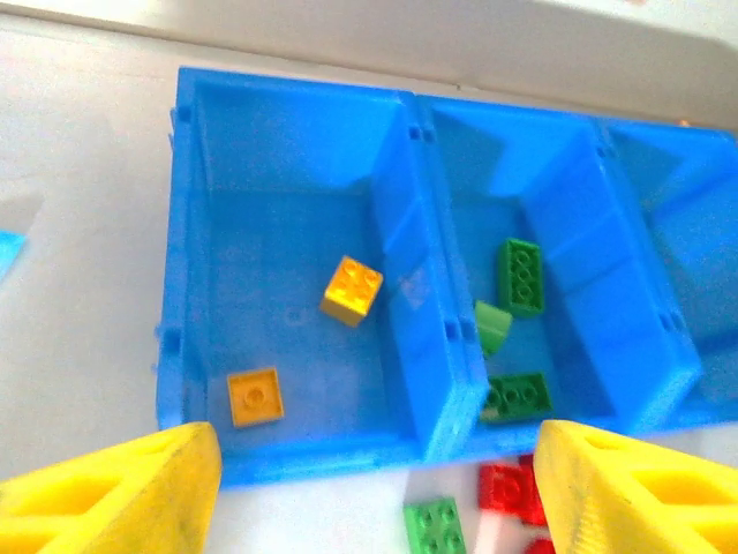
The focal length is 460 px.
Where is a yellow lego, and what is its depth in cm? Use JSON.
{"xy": [349, 294], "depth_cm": 31.8}
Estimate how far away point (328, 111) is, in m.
0.302
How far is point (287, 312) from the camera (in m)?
0.339
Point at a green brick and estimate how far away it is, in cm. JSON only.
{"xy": [519, 397], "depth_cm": 34.1}
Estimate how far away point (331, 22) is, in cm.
43.7
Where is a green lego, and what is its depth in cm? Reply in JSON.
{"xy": [431, 522], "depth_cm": 29.0}
